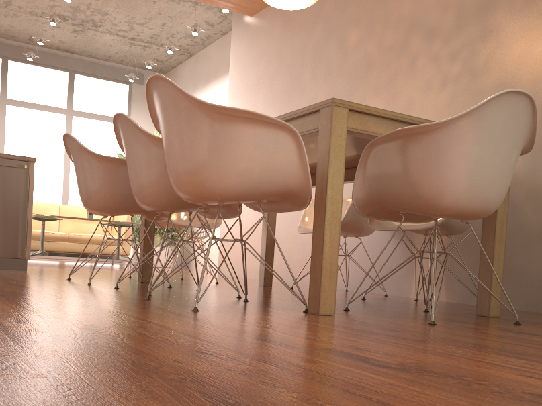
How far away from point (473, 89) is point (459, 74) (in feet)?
0.58

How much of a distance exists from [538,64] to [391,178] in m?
1.71

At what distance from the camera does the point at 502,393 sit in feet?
3.10

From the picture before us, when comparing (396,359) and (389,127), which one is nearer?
(396,359)

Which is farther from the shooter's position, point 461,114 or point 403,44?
point 403,44

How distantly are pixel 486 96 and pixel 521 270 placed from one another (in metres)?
1.12

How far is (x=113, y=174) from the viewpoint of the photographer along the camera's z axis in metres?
3.36

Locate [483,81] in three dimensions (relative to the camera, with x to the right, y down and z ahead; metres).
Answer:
(1.32, -0.74, 3.88)

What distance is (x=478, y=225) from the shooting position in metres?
3.76

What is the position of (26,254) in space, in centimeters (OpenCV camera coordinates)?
(-193, 40, 461)

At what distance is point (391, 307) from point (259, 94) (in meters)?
3.81

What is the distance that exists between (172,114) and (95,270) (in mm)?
3775

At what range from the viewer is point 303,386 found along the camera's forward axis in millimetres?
892

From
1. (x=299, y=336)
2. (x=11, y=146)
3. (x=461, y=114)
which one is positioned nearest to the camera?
(x=299, y=336)

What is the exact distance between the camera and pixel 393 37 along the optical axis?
4656 millimetres

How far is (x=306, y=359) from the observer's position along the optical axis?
116cm

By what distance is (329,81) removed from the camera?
5296 mm

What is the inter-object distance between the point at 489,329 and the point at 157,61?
29.3 ft

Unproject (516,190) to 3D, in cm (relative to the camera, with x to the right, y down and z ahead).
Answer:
(143, -7, 357)

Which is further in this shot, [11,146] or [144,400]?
[11,146]

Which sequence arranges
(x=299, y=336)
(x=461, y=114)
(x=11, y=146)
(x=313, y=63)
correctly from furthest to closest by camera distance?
(x=11, y=146)
(x=313, y=63)
(x=461, y=114)
(x=299, y=336)

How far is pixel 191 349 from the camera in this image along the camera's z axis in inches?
46.8

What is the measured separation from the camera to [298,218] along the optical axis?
17.9 ft
